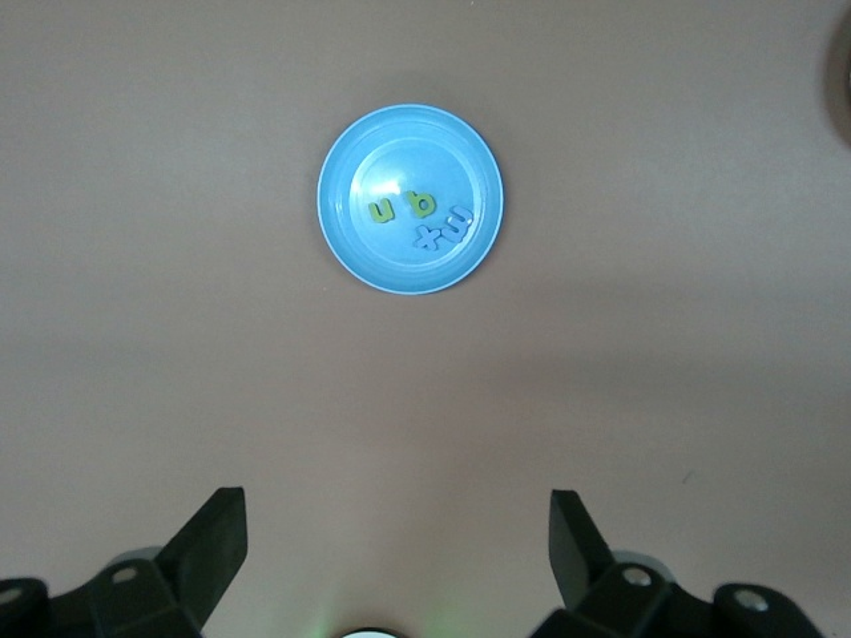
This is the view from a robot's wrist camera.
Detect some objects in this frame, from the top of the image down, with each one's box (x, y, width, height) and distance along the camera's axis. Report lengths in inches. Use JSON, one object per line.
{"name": "blue plastic plate", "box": [318, 105, 185, 190], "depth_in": 22.3}
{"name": "green letter", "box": [406, 191, 30, 27], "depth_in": 22.3}
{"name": "green letter", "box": [368, 198, 27, 25], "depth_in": 22.5}

